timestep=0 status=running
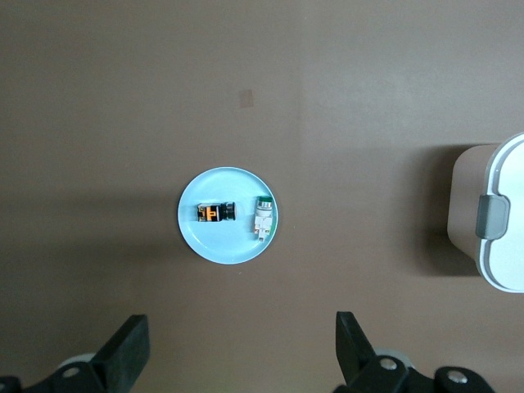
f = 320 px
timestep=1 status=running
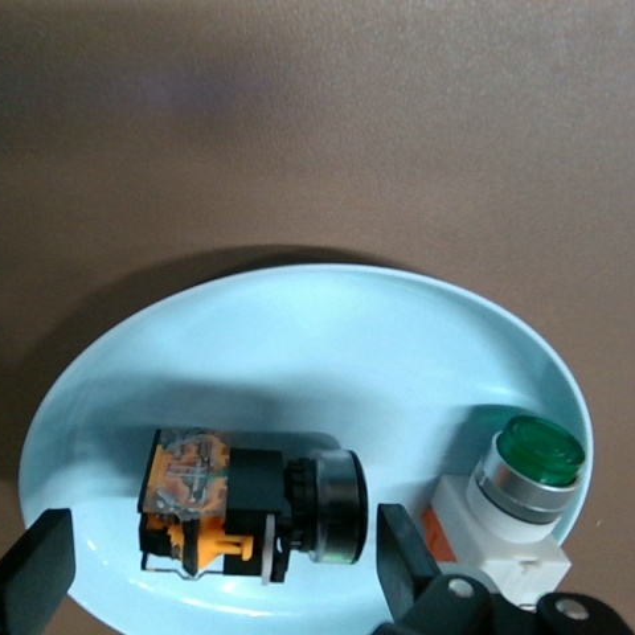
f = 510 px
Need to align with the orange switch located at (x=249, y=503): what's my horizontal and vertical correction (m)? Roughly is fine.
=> right by 0.01 m; up by 0.01 m
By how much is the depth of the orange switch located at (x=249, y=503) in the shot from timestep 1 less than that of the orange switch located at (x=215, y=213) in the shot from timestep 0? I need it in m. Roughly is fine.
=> 0.42 m
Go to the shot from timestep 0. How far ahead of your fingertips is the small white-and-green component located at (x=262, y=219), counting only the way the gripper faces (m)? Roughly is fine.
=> 0.41 m
